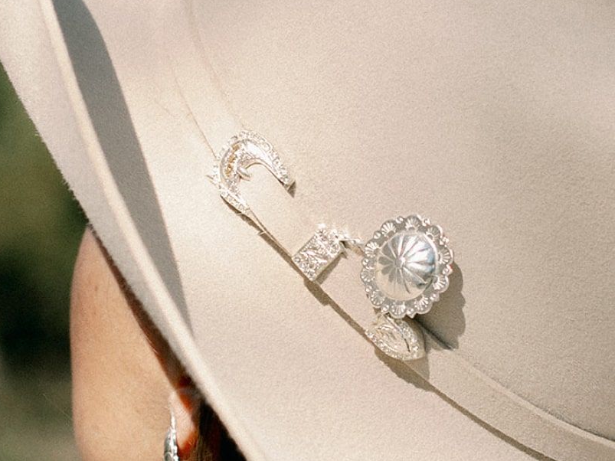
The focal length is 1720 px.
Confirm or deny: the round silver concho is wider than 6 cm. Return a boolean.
false

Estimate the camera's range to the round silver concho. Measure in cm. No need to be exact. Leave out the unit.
42

